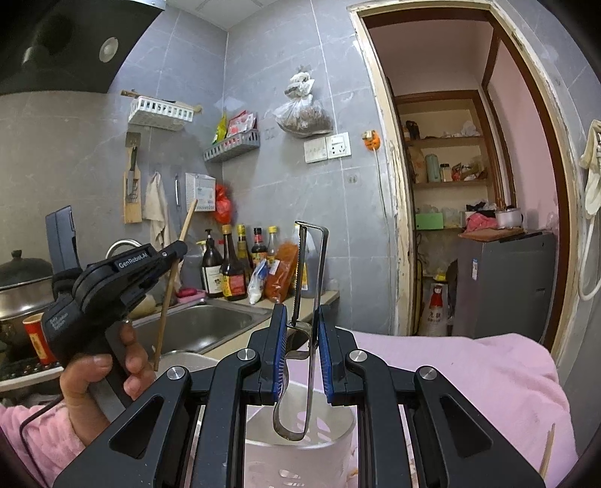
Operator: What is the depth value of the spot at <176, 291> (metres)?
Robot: ~0.772 m.
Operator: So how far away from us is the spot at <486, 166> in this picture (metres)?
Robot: ~1.360 m.
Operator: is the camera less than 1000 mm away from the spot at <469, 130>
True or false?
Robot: False.
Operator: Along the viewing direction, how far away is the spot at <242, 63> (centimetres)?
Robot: ~88.7 cm.
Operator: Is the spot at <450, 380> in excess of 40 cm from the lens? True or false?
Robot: False.
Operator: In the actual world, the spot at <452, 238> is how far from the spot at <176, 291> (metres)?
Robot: ~1.977 m.
